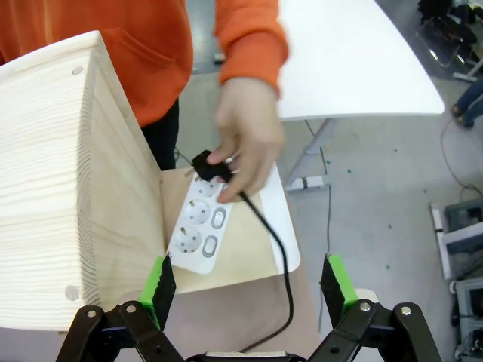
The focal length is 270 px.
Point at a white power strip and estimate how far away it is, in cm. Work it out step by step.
Location: (193, 248)
Edge pixels: (179, 216), (224, 231)
Size in the image = sqrt((224 - 179)**2 + (231 - 216)**2) = 47 px
Actual size ~ 6.8 cm
Distance = focal length * actual size / size in the image = 270 * 6.8 / 47 = 39.1 cm
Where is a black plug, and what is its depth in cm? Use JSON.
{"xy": [207, 171], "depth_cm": 35.9}
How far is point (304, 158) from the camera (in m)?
1.103
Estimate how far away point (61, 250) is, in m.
0.116
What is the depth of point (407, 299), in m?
1.324
